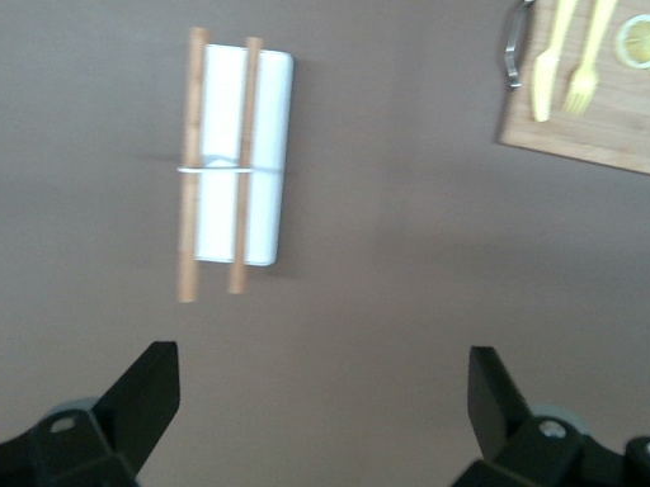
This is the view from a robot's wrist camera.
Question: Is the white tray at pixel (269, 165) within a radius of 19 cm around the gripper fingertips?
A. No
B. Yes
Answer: A

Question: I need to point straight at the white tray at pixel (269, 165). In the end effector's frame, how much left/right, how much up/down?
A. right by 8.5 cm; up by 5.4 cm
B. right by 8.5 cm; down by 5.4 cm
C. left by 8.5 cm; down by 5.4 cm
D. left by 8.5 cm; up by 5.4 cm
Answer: D

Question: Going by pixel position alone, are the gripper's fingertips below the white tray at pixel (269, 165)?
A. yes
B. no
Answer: A

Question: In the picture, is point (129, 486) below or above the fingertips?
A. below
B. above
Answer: A

